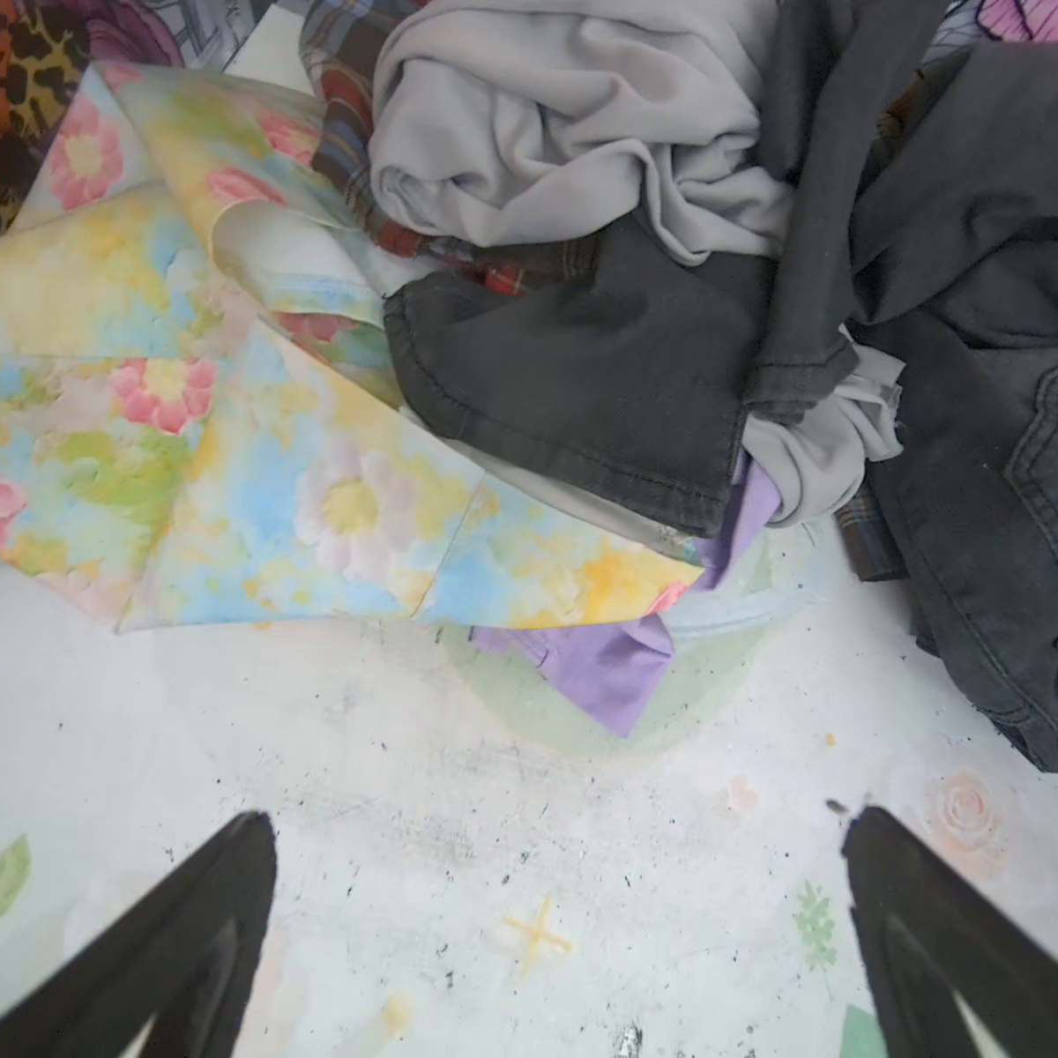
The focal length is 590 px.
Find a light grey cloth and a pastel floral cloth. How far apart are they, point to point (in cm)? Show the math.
Light grey cloth: pixel (553, 112), depth ≈ 24.0 cm
Pastel floral cloth: pixel (112, 406), depth ≈ 26.1 cm
Difference in the image plane ≈ 22.2 cm
Depth difference = 26.1 - 24.0 = 2.1 cm
Distance = √(difference in the image plane² + depth difference²) = √(22.2² + 2.1²) = 22.3 cm
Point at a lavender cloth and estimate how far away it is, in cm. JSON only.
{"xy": [599, 663], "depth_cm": 29.6}
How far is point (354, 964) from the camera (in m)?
0.247
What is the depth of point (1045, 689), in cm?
28.7
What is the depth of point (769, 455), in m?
0.284
